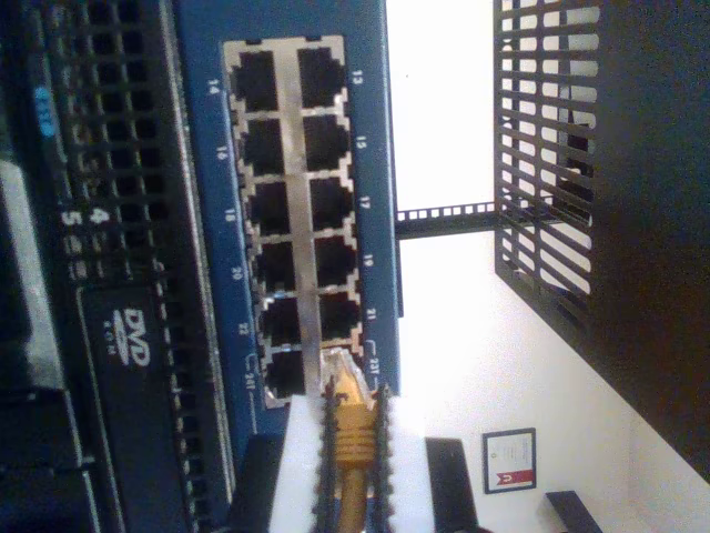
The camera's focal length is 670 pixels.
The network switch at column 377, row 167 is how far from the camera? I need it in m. The depth is 0.156 meters.
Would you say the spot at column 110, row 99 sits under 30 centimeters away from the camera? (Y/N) Y
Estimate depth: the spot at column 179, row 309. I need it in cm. I'd estimate 15.0 centimeters.
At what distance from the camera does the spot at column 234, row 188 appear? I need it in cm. Close to 15.3 centimeters.
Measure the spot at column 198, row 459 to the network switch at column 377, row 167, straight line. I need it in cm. About 8.1 centimeters apart.
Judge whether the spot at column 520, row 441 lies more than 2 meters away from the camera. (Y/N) Y
